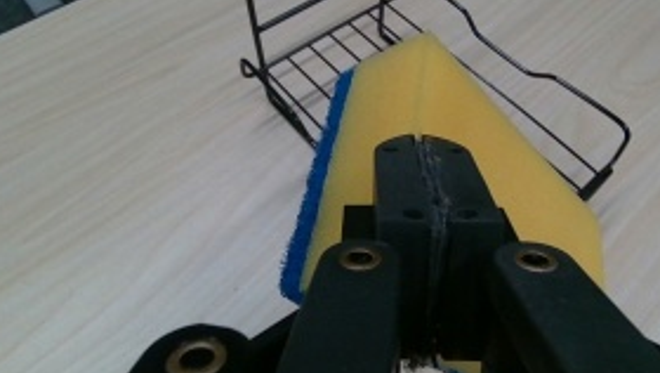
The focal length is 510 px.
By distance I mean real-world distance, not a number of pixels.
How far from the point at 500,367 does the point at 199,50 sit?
366 mm

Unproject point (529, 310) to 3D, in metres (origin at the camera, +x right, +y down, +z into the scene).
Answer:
(0.024, 0.015, 0.061)

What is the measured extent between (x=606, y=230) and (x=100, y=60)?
0.375 metres

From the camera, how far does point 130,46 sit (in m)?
0.399

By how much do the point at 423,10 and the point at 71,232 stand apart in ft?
0.987

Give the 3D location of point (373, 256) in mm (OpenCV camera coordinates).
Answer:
(6, 10, 74)

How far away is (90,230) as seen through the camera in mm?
323

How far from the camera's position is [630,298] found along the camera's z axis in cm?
28.7

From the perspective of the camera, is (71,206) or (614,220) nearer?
(614,220)

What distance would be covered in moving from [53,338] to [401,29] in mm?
311

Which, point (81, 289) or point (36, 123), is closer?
point (81, 289)

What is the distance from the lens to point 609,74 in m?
0.370

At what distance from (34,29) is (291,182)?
9.83 inches

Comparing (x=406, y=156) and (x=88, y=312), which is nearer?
(x=406, y=156)

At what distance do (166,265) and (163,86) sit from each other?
0.138m

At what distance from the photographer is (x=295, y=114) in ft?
1.168

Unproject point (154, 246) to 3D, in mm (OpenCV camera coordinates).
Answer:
(-103, 35, 316)

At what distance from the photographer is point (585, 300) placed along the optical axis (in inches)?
2.43

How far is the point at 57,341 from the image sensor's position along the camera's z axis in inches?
11.49

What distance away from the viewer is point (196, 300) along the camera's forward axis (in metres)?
0.299

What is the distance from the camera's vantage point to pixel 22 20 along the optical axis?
1.386m

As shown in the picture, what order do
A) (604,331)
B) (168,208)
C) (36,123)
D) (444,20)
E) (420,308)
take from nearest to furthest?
(604,331)
(420,308)
(168,208)
(36,123)
(444,20)

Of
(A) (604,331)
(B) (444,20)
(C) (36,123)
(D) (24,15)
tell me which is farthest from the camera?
(D) (24,15)
